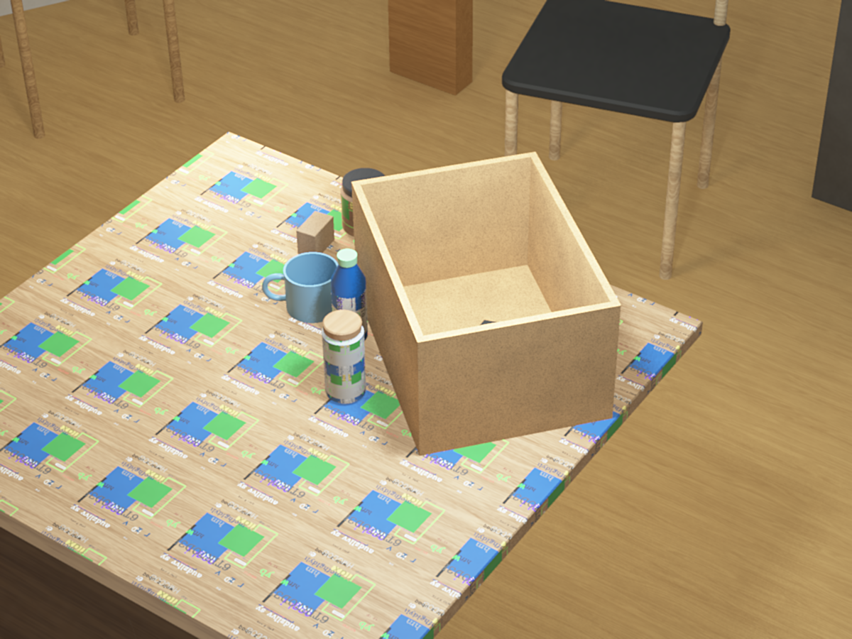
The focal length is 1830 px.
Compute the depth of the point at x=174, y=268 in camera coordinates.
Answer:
3.04 m
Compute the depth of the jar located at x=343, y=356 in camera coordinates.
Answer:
2.72 m
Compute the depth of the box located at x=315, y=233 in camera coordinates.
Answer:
3.03 m
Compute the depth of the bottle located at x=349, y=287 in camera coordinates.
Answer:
2.82 m
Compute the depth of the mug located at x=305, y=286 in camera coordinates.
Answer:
2.88 m
